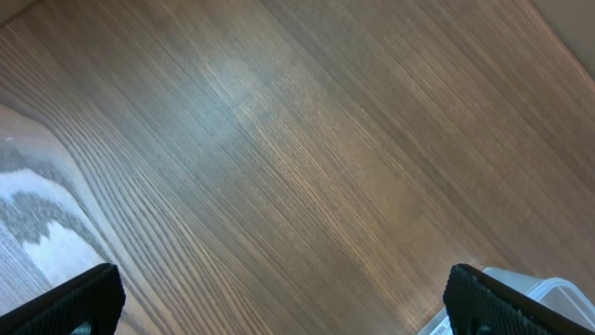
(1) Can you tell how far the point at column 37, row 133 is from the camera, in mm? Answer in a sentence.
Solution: Looking through the camera, the point at column 37, row 133 is about 367 mm away.
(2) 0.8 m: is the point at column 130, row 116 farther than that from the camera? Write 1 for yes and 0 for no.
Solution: 0
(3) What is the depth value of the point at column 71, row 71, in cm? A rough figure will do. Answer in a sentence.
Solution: The depth of the point at column 71, row 71 is 37 cm.
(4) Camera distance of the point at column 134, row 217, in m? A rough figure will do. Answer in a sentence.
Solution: The depth of the point at column 134, row 217 is 0.37 m.
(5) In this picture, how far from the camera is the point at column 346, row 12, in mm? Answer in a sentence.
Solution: The point at column 346, row 12 lies at roughly 414 mm from the camera.
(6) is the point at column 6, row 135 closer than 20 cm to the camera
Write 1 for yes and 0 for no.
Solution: 0
